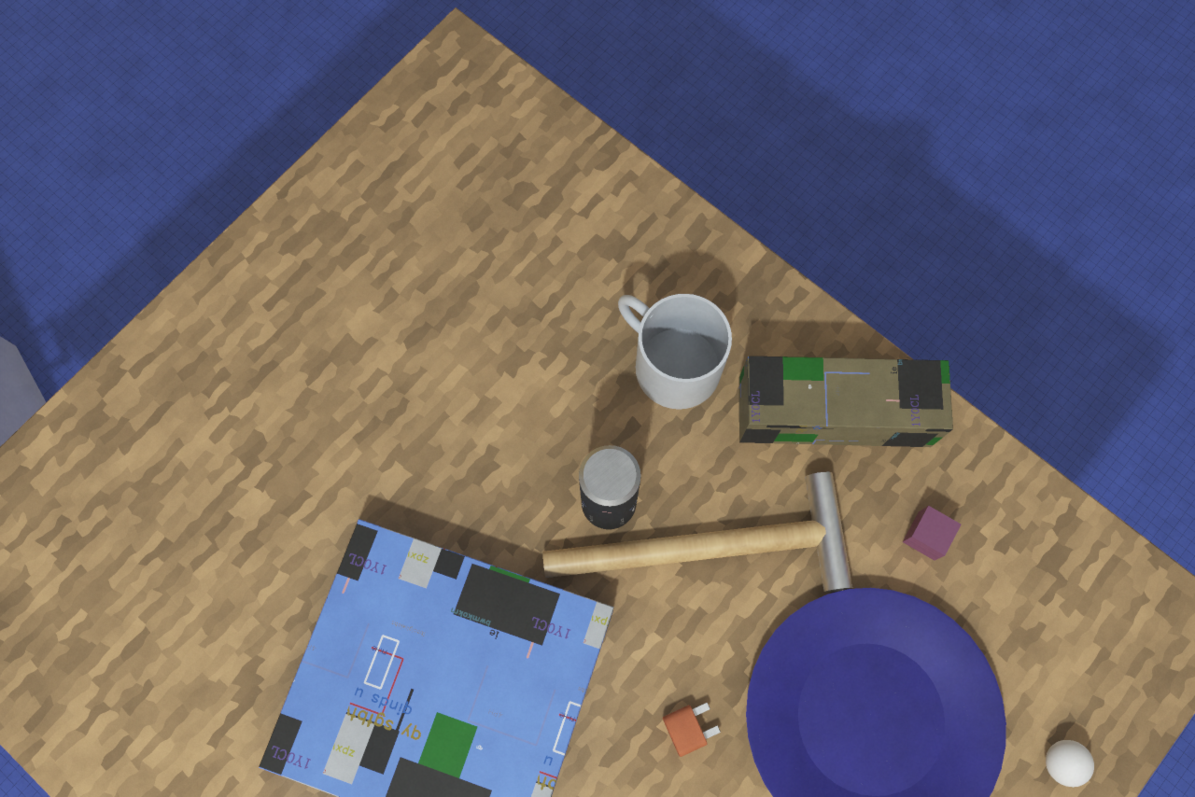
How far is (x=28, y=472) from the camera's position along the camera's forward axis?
3.545ft

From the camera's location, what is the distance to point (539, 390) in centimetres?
110.1

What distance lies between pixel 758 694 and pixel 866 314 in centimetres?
113.7

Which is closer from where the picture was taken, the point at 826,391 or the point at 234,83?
the point at 826,391

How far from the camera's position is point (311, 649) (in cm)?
99.1

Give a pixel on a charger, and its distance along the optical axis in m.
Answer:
(688, 729), 0.994 m

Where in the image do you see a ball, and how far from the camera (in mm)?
(1070, 763), 967 mm

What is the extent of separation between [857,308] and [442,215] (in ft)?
3.484

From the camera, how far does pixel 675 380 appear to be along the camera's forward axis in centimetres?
100.6

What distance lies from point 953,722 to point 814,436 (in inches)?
11.36

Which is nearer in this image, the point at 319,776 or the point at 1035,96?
the point at 319,776

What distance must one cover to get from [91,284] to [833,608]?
1.571 metres

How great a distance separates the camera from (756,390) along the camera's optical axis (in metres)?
1.024

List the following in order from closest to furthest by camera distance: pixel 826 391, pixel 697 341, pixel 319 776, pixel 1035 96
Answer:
pixel 319 776
pixel 826 391
pixel 697 341
pixel 1035 96

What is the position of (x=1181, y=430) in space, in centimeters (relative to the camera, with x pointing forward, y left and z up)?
(194.2, -102.5, -5.7)

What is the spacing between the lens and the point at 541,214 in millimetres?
1153

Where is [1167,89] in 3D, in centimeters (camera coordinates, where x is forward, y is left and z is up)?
(212.6, -109.5, 59.5)

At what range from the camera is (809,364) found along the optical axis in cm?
103.1

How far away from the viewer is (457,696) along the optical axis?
0.979 metres
